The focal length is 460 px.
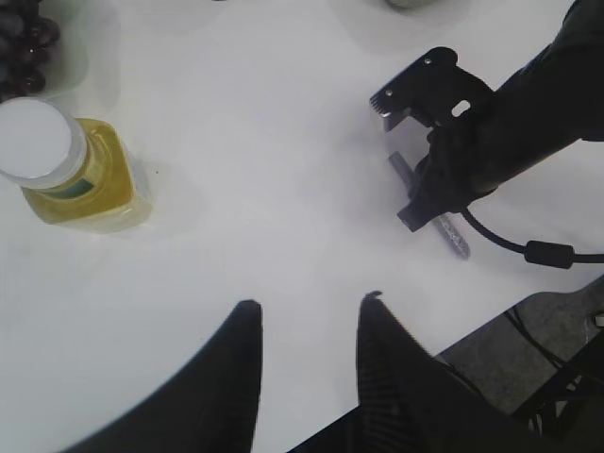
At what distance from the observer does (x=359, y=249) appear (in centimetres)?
45.0

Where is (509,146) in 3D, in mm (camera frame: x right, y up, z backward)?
(127, 40, -287)

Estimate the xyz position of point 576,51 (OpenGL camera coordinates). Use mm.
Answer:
(130, 76, -223)

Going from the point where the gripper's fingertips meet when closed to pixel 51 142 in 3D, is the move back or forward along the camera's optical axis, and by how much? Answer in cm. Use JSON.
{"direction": "forward", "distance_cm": 9.0}

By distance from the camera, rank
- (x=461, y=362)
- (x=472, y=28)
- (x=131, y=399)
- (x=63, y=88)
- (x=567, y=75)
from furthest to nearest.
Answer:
(x=461, y=362)
(x=472, y=28)
(x=131, y=399)
(x=63, y=88)
(x=567, y=75)

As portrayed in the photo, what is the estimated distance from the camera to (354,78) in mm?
465

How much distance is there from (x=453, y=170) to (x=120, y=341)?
0.306m

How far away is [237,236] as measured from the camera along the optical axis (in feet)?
1.402

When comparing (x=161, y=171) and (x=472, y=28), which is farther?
(x=472, y=28)

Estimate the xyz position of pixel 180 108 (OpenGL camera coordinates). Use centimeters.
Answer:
(-11.2, 9.5, -42.8)

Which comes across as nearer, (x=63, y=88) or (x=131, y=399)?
(x=63, y=88)

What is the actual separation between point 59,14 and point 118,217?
0.591ft

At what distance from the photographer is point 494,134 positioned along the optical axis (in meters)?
0.294

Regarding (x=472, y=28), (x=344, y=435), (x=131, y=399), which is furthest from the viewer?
(x=472, y=28)

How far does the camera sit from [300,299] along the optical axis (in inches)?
17.09

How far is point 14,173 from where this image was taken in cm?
20.8

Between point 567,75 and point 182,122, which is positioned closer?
point 567,75

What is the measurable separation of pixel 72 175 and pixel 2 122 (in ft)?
0.118

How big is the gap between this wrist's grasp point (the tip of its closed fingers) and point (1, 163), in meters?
0.168

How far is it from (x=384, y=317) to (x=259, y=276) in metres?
0.330

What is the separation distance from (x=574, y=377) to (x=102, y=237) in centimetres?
50.1

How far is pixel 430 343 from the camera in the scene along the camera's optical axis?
0.456m

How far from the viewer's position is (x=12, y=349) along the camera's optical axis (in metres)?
0.383

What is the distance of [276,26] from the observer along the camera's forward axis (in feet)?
1.487

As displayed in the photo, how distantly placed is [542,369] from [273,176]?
119.3cm

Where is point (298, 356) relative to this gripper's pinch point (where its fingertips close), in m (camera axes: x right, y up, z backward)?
(-0.006, -0.102, -0.309)

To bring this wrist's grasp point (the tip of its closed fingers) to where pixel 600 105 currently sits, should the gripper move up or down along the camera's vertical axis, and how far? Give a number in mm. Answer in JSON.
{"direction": "up", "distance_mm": 83}
